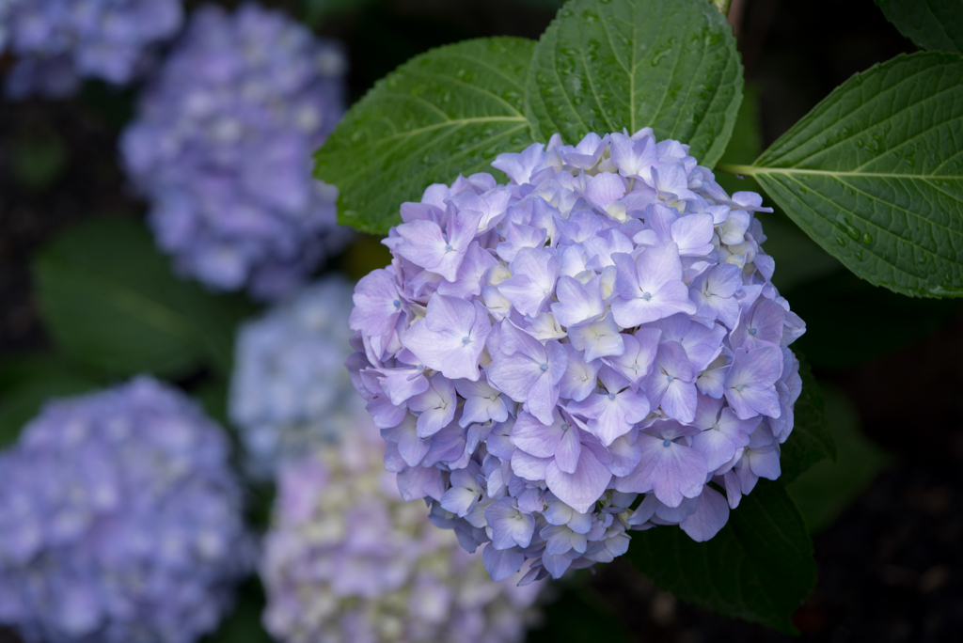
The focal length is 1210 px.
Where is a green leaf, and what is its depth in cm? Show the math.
Position in the image: (427, 128)
Endpoints: (338, 197), (532, 47)
Size in pixels = √((532 − 338)² + (197 − 47)²) = 245 px
Physical size ≈ 8.8 cm
Distance from the camera = focal length × physical size ÷ size in pixels = 1210 × 8.8 ÷ 245 = 43.5 cm
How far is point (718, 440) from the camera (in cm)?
34.7
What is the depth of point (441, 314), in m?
0.36
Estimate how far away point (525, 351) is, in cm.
34.6
